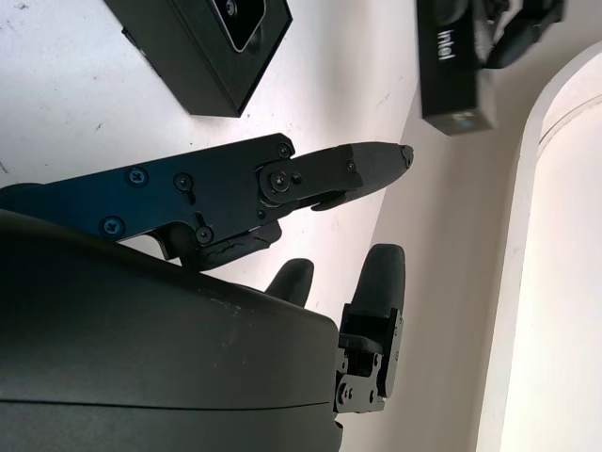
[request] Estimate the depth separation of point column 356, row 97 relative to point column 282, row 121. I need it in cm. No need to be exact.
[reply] About 16 centimeters
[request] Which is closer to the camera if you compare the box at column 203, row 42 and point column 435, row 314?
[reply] The box at column 203, row 42
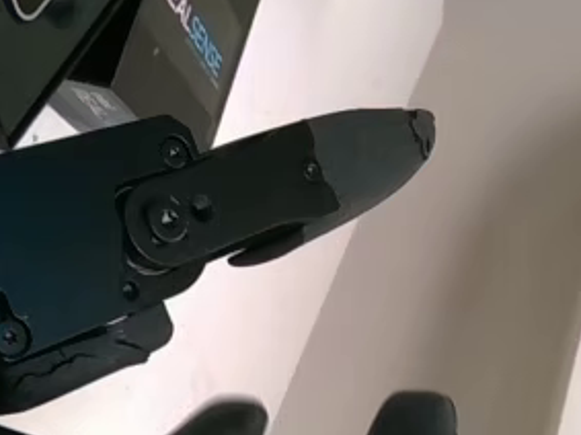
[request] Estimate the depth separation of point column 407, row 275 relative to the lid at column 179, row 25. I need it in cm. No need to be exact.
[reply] About 47 centimeters
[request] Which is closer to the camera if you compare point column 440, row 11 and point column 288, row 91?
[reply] Point column 288, row 91
